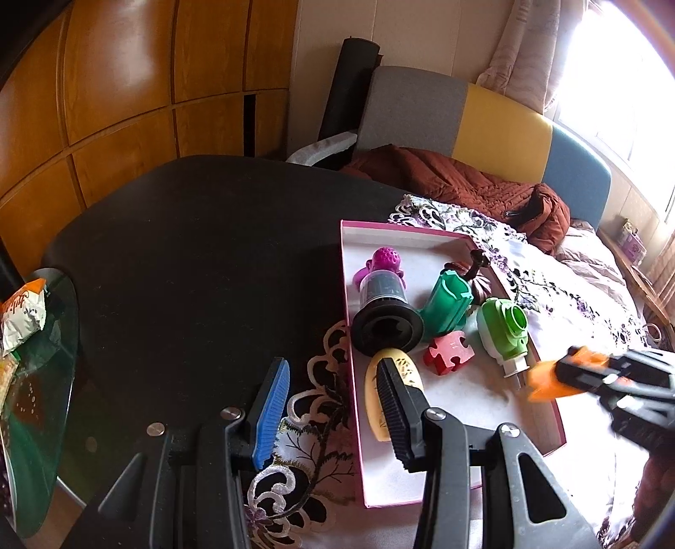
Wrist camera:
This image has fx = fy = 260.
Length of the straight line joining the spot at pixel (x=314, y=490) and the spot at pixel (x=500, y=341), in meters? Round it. 0.20
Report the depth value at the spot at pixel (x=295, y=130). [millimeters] 1260
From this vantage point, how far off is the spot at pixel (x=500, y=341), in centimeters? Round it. 20
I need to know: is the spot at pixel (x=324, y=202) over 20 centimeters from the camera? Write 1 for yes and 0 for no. 1
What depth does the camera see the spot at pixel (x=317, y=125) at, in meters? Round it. 1.21
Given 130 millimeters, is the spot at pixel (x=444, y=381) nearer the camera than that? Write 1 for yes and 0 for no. 0
